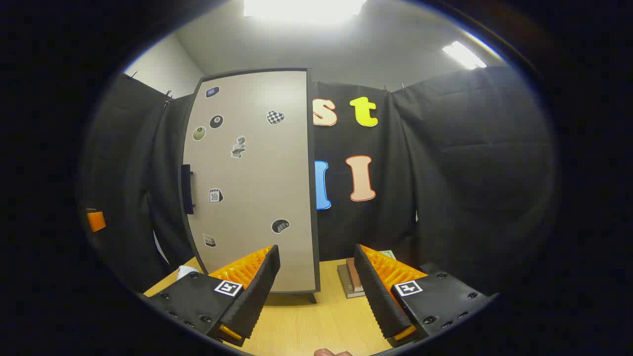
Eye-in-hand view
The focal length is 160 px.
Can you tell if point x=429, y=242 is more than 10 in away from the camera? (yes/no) yes
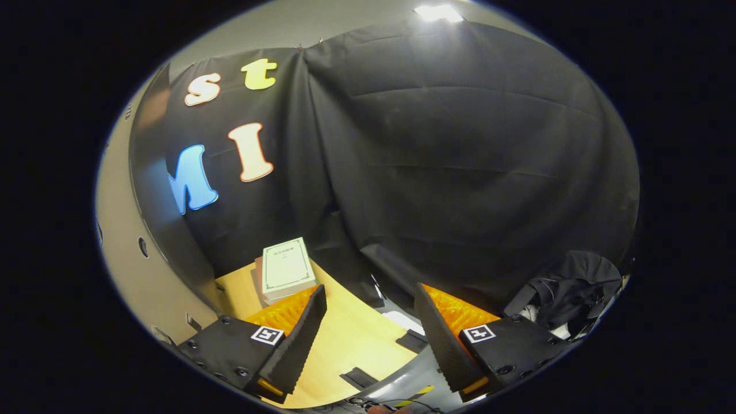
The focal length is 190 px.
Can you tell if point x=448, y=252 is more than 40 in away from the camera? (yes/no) no
